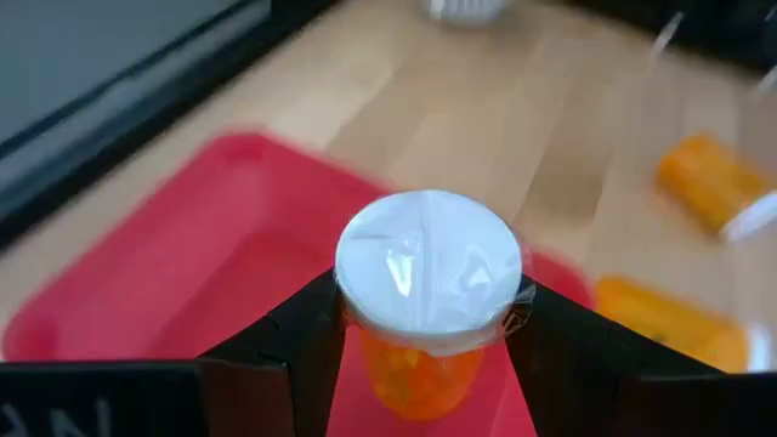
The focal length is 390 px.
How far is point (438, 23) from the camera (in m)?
0.388
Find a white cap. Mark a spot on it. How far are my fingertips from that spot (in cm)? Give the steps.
Where the fingertips would meet: pixel (428, 291), depth ≈ 11.0 cm
White cap: pixel (427, 259), depth ≈ 9.6 cm
Ahead = object depth − fingertip depth = 9.6 − 11.0 = -1.4 cm
Right of the fingertips ≈ -0.1 cm
Down from the fingertips ≈ -1.0 cm
Distance = √(ahead² + right² + down²) = √((-1.4)² + (-0.1)² + (-1.0)²) = 1.7 cm
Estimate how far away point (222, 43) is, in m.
0.309
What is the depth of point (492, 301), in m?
0.089
